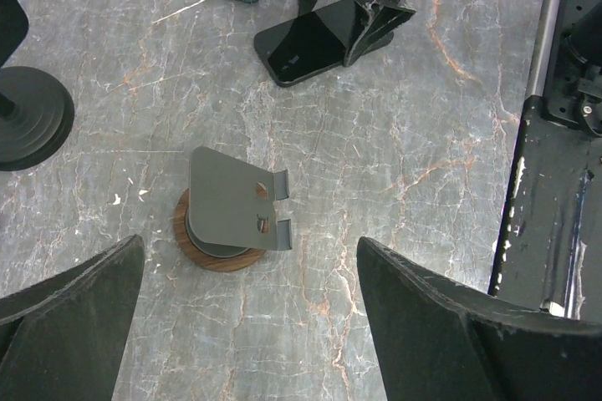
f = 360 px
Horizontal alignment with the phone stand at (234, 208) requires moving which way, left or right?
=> left
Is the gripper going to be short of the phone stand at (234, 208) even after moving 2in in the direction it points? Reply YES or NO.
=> YES
